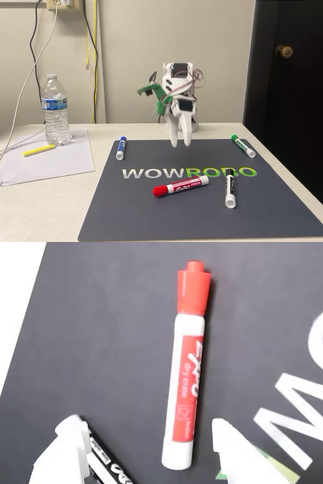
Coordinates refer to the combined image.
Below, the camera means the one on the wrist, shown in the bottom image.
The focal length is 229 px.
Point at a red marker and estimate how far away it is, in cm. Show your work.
Location: (184, 377)
Edges: (177, 470), (195, 261)
Span in the image = √((195 - 177)² + (470 - 261)²) = 210 px
True span ≈ 15.1 cm
Distance = focal length × true span / span in the image = 229 × 15.1 / 210 = 16.5 cm
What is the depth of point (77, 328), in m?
0.215
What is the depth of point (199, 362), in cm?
16.4
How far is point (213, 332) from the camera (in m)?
0.171
